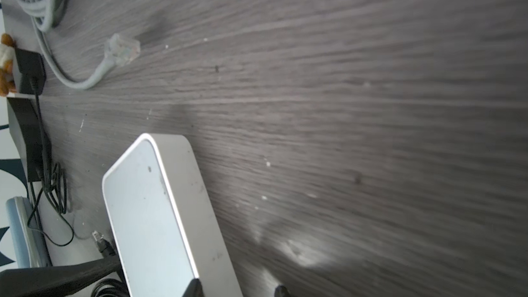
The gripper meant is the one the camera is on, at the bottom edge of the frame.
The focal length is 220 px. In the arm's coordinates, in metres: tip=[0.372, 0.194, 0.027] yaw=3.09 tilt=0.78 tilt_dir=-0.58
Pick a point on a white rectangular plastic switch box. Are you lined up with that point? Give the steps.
White rectangular plastic switch box: at (169, 242)
Spot straight below the gripper: (258, 284)
Error right in the image ≈ -0.035 m
Error up in the image ≈ 0.018 m
Image right, in the arm's axes = (cos(yaw), sin(yaw)) = (cos(3.09), sin(3.09)) = (-0.999, 0.052)
Image up, in the arm's axes = (-sin(yaw), cos(yaw)) = (-0.052, -0.999)
Move = error right × image right + error up × image up = -0.035 × (-0.999, 0.052) + 0.018 × (-0.052, -0.999) = (0.034, -0.020) m
New position = tip + move = (0.372, 0.194) + (0.034, -0.020) = (0.406, 0.174) m
Length of the move = √(0.034² + (-0.020)²) = 0.039 m
Lined up (within 0.02 m)? 0.039 ≥ 0.02, so no
